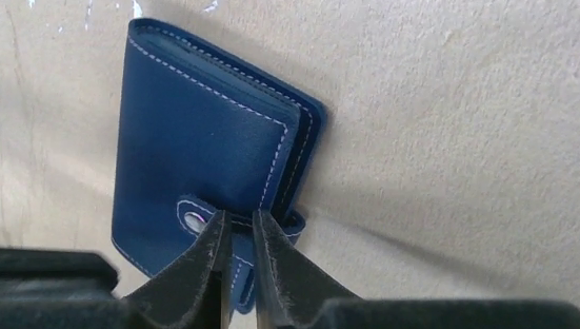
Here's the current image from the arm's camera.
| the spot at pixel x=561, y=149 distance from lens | 4.5 inches. |
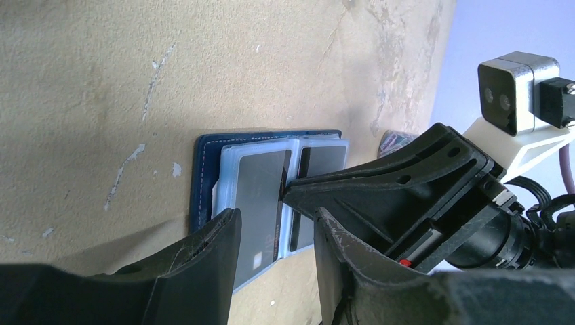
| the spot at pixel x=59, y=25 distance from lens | 3.6 inches. |
